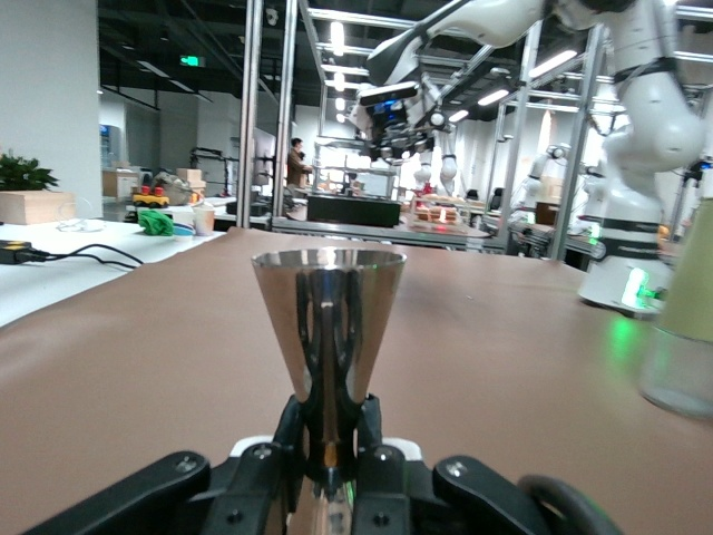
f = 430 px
### Say which is nearer to the lens: pixel (x=404, y=240) or the shiny metal cone-shaped cup at (x=325, y=318).
shiny metal cone-shaped cup at (x=325, y=318)

### Determine whether pixel (x=284, y=142) is located at a distance greater than 100 cm from the camera. (yes/no)
yes

### Along the viewing direction, how far away is pixel (x=607, y=342) (cm)?
68.7

### What's the distance from my viewpoint to pixel (x=103, y=241) (cm)?
116.9

### Could you work out the distance between pixel (x=397, y=217) and the shiny metal cone-shaped cup at (x=325, y=318) (cm)?
217.7

### What depth would a depth sensor at the camera report for pixel (x=243, y=404) (cm)?
39.9

### Less than 30 cm from the camera: is that where pixel (x=413, y=398) is? (yes/no)
no

